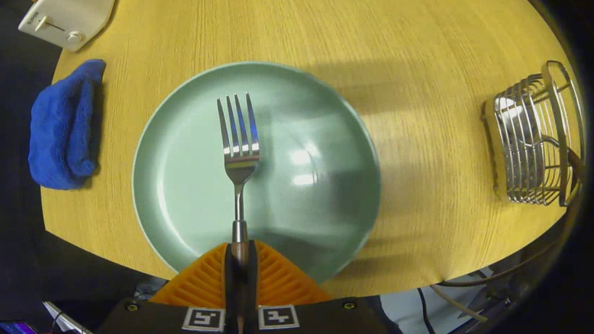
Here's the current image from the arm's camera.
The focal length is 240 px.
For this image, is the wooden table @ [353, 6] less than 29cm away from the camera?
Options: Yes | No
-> Yes
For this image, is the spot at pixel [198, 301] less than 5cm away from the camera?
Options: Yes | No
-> No
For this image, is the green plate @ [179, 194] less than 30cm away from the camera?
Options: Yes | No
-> Yes
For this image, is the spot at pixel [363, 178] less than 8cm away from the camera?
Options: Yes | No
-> No
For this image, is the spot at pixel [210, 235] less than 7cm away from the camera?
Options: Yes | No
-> No
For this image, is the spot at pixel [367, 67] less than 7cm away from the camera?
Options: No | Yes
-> No
